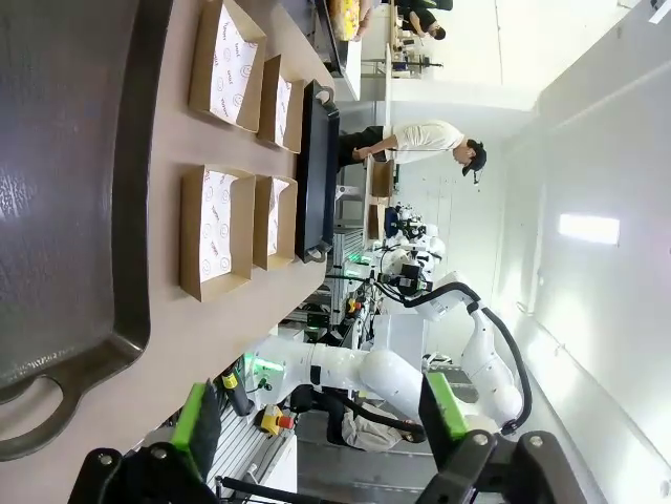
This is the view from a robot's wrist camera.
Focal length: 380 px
Q: Along the viewing direction, how far away is the spot at pixel [528, 84] in inches?
A: 140.7
Q: At what distance from the camera does the spot at pixel [209, 235] appear in inches?
A: 17.7
Q: Of the spot at pixel [94, 275] and the spot at pixel [477, 205], which lies nearer to the camera?
A: spot at pixel [94, 275]
Q: Which is nearer to us in this shot, the spot at pixel [56, 276] or the spot at pixel [570, 336]?
A: spot at pixel [56, 276]
Q: Check: the spot at pixel [196, 232] nearer than 23 inches to camera? Answer yes or no.
A: yes
